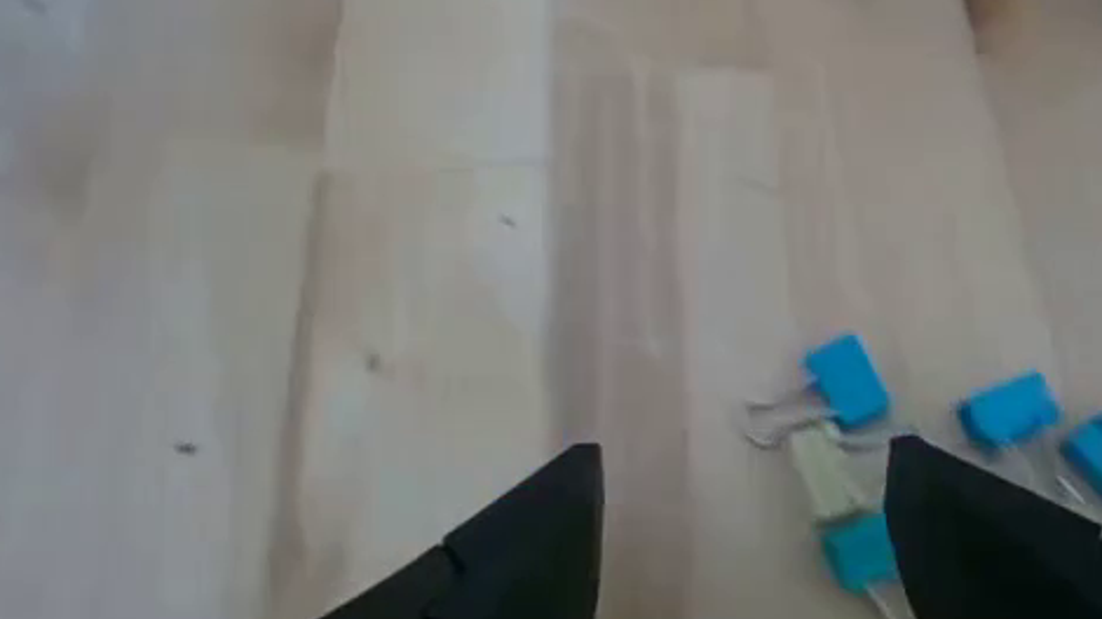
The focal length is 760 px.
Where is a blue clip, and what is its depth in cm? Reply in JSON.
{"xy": [1007, 411], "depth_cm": 12.9}
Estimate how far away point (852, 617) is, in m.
0.120
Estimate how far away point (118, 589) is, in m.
0.122
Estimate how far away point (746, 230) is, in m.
0.146
